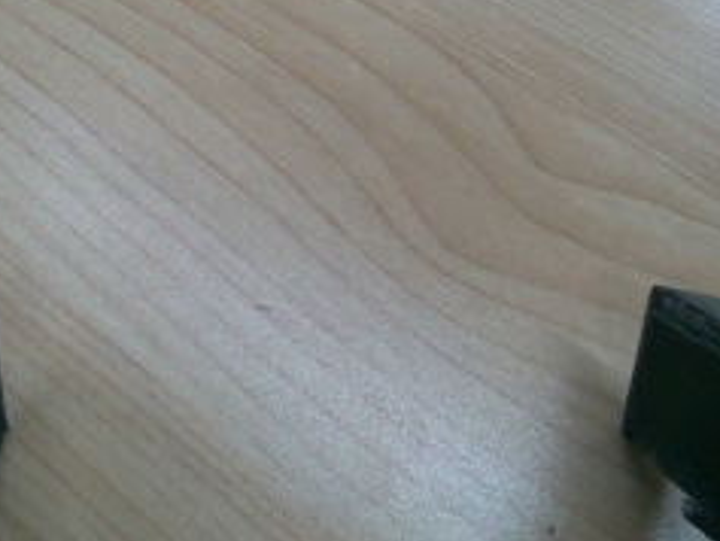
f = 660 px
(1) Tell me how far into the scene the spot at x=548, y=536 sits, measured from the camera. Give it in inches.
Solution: Approximately 3.9 inches.
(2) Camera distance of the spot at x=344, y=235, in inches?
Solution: It's roughly 4.6 inches from the lens.
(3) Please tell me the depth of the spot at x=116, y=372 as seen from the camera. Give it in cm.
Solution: Approximately 9.9 centimeters.
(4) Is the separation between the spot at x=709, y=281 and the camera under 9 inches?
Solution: Yes.
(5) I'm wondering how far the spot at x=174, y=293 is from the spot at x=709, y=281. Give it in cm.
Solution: 9.0 centimeters
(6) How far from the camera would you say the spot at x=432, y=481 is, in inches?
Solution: About 3.9 inches from the camera.
